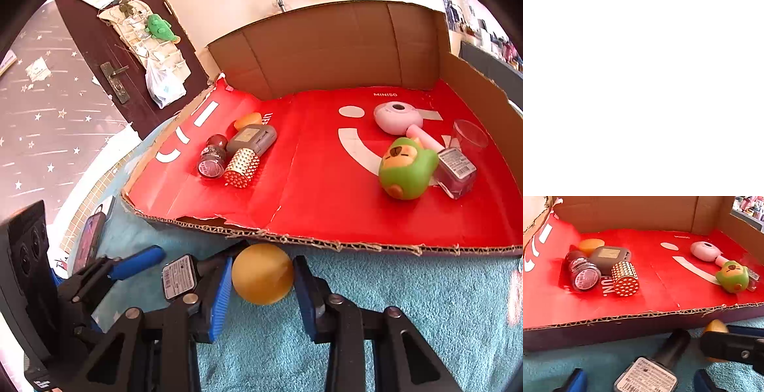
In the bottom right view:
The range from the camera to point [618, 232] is 0.32 m.
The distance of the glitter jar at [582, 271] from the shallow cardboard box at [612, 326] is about 0.08 m.
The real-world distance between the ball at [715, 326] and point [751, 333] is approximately 0.03 m.
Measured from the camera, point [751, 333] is 0.13 m away.
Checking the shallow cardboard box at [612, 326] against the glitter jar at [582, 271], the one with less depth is the shallow cardboard box.
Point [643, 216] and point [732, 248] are 0.19 m apart.
